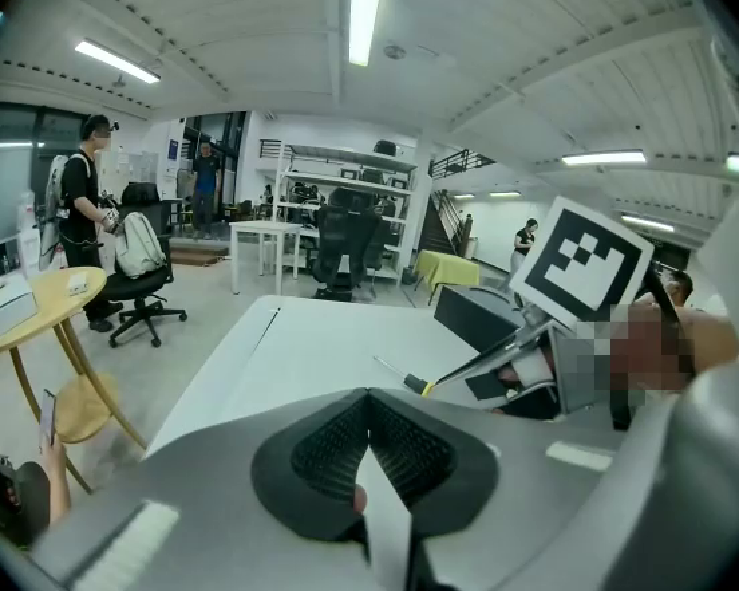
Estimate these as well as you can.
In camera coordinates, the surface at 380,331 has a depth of 320 millimetres.
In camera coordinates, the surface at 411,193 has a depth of 2686 millimetres.
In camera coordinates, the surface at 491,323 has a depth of 274 millimetres.
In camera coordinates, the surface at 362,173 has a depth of 2660 millimetres.
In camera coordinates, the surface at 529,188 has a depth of 4025 millimetres.
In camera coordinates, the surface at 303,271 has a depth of 2999 millimetres.
